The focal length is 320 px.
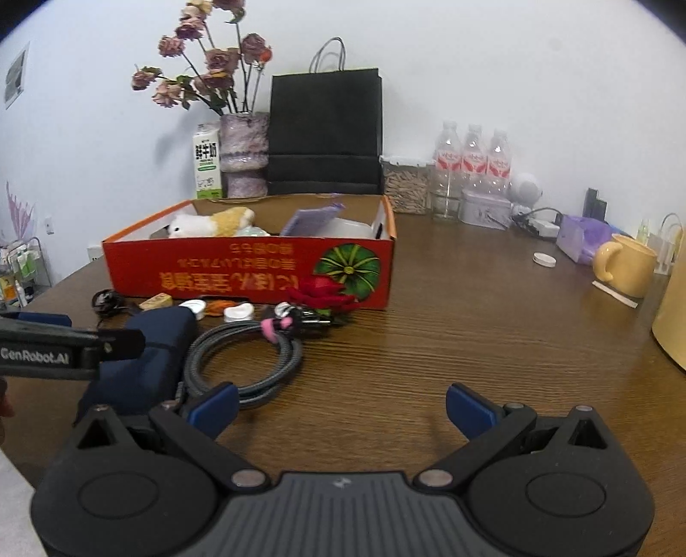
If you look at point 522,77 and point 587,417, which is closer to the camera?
point 587,417

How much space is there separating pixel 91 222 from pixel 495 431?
4.898ft

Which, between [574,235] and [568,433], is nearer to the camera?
[568,433]

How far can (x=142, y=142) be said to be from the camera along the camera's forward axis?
31.50 inches

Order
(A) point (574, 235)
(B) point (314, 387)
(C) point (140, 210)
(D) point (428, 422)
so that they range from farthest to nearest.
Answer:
(C) point (140, 210), (A) point (574, 235), (B) point (314, 387), (D) point (428, 422)

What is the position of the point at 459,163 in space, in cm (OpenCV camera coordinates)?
(26.3, -33.4, 63.8)

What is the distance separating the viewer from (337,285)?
0.853 ft

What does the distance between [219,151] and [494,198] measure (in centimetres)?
65.7

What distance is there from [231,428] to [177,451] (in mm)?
121

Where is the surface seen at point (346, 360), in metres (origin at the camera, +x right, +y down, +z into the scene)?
(0.002, 0.038, 0.240)

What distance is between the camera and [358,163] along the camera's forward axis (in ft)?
2.07

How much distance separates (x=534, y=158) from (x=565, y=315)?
549 millimetres

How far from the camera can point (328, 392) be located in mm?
210

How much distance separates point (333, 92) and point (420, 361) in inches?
23.91

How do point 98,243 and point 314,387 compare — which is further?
point 98,243

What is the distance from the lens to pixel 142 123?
0.77 meters

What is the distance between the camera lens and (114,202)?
931 mm

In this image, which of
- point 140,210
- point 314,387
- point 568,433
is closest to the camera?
point 568,433

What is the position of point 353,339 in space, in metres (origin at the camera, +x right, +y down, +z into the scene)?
(0.008, 0.025, 0.264)

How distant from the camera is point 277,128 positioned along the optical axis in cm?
63.0

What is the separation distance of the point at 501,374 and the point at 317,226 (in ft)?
0.78

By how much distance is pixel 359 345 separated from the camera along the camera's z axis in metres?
0.26

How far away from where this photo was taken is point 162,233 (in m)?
0.40
